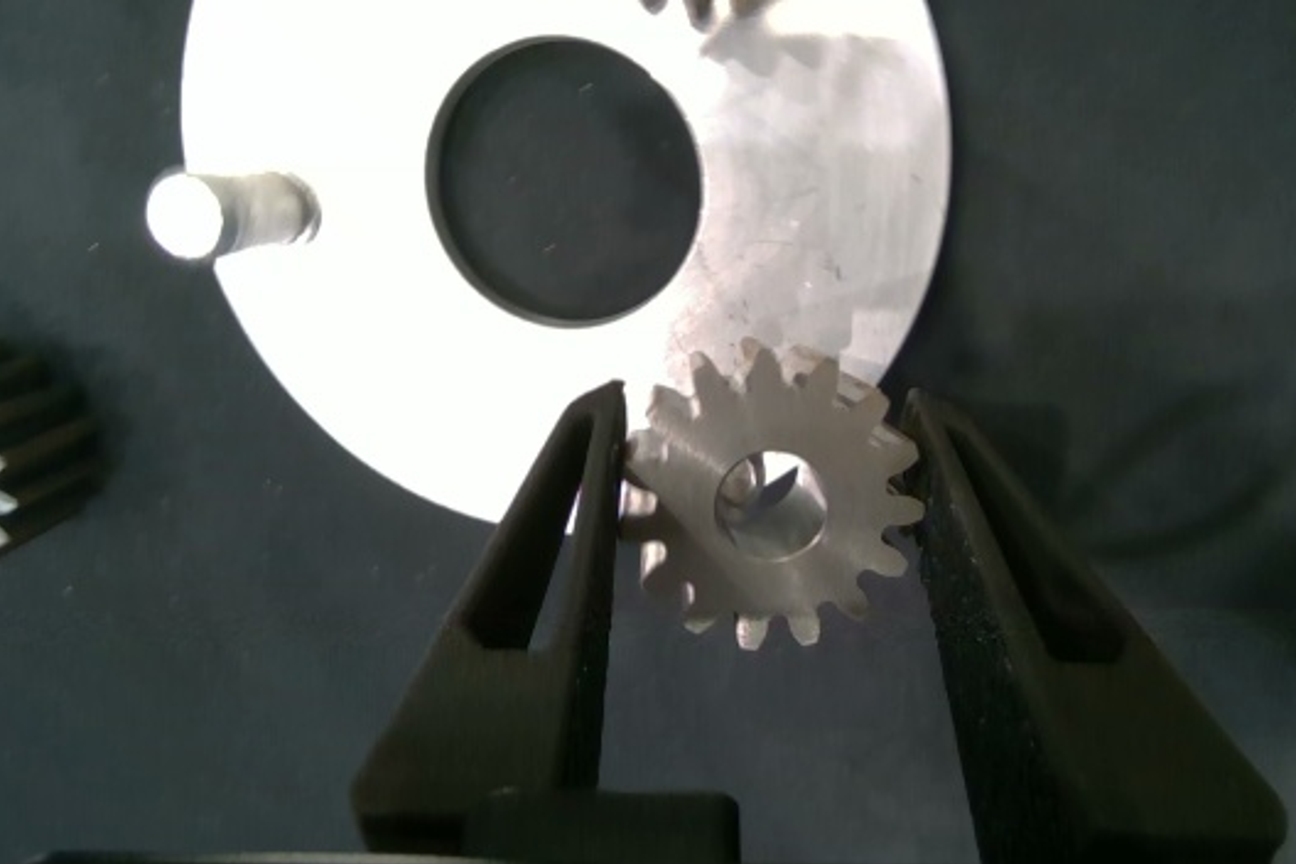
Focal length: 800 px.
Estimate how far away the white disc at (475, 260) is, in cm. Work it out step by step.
Real size ≈ 13.5 cm
Edge pixels: (217, 260), (933, 260)
Apparent size = 933 - 217 = 716 px
Distance = focal length × real size / apparent size = 800 × 13.5 / 716 = 15.1 cm
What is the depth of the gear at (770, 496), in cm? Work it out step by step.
Real size ≈ 3.8 cm
Edge pixels: (734, 616), (813, 355)
Apparent size = √((813 - 734)² + (616 - 355)²) = 273 px
Distance = focal length × real size / apparent size = 800 × 3.8 / 273 = 11.1 cm
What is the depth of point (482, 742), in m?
0.068
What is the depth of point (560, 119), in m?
0.145
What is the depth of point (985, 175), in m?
0.147
